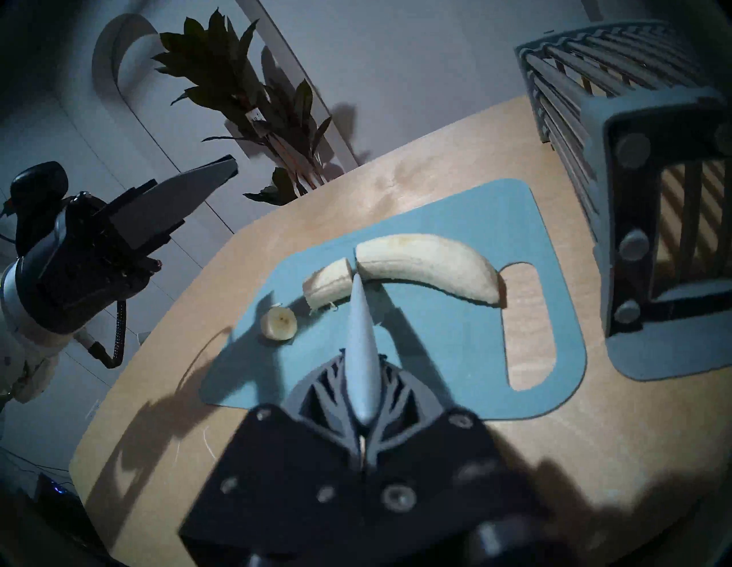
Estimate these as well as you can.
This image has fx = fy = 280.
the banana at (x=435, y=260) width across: 3cm
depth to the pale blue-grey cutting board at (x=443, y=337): 14cm
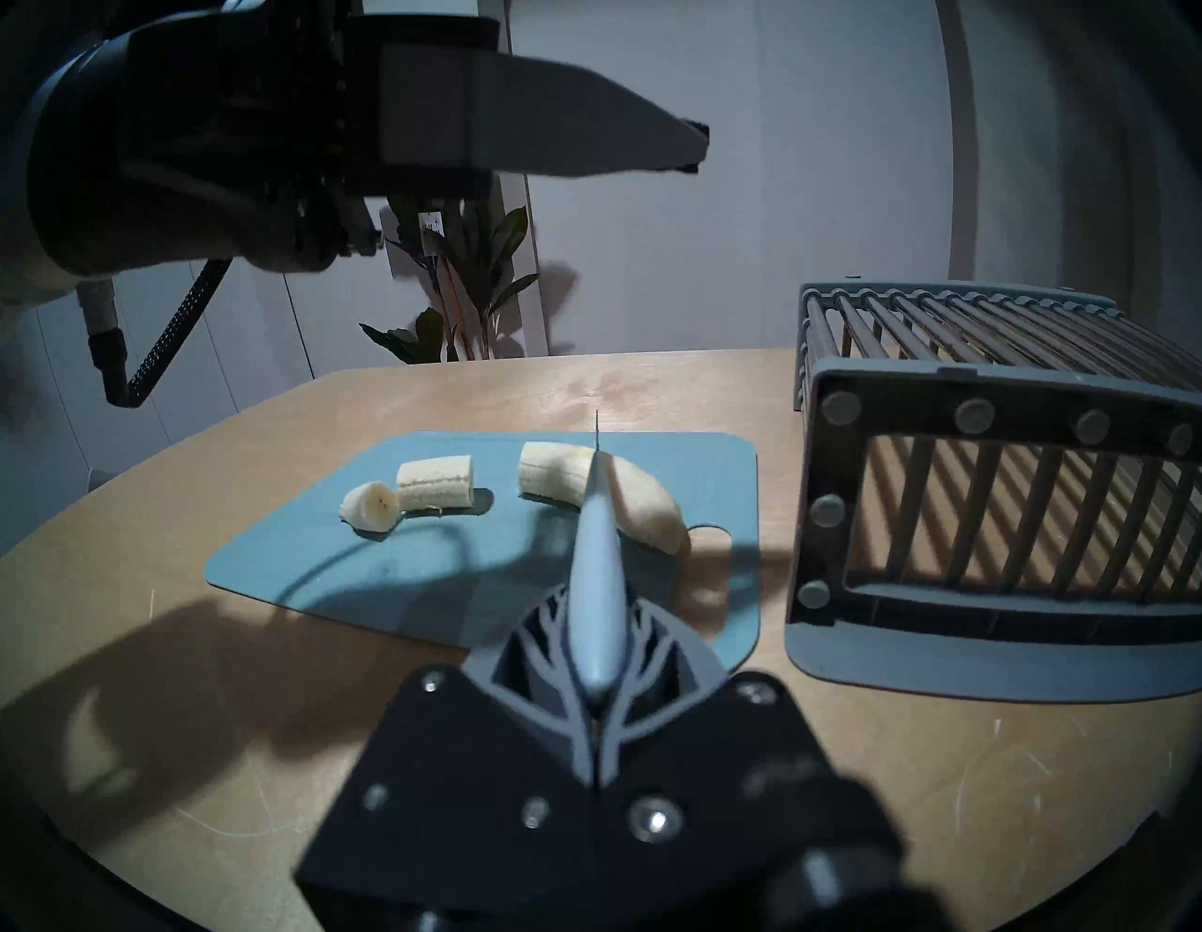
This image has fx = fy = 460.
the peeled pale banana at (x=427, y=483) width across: 3cm
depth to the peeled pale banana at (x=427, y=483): 23cm
